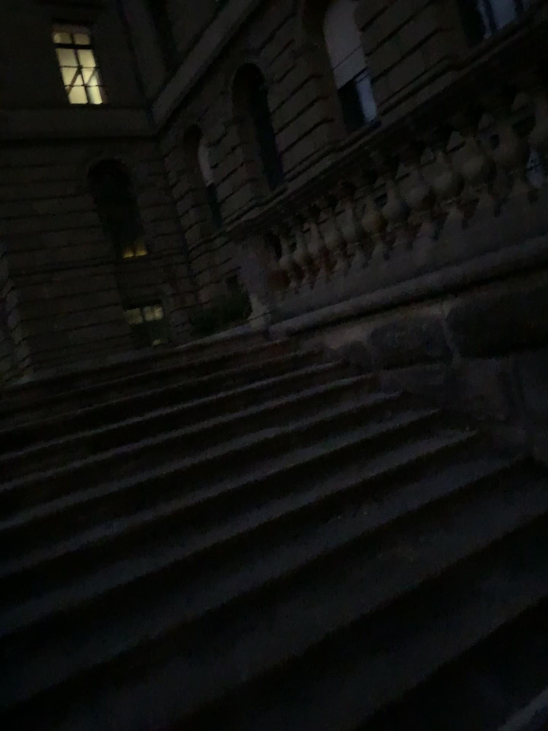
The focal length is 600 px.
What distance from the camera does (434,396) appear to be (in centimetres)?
421

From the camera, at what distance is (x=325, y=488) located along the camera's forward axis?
3.39 metres

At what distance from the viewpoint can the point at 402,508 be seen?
329 centimetres

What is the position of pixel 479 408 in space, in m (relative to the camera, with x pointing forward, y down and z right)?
(3.92, 0.33, 1.34)

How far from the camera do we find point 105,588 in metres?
2.71

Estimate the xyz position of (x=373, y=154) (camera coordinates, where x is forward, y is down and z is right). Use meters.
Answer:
(4.49, -1.51, 0.75)

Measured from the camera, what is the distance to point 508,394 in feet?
12.3

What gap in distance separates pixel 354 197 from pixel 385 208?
1.42 feet

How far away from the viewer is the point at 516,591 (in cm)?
262

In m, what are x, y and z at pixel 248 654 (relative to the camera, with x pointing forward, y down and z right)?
(2.36, 1.16, -0.09)

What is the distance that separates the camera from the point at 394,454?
3.75 metres

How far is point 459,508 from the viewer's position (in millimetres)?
3311

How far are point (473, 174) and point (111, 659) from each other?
3388 mm

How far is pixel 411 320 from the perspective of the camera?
4.32m

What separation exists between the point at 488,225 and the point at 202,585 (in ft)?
8.94
